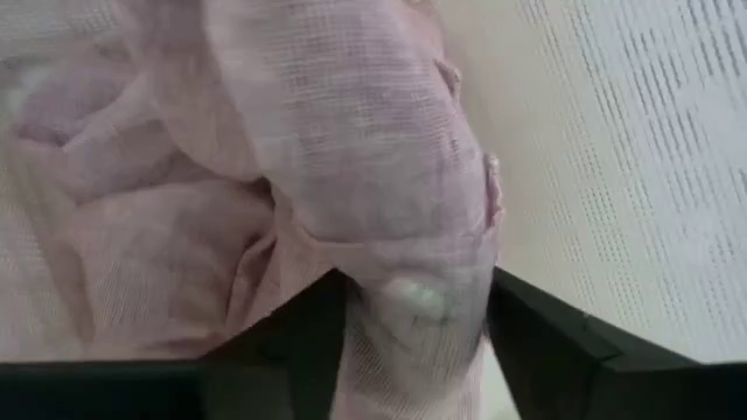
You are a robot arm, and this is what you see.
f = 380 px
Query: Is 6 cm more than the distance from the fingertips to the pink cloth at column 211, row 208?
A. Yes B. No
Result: B
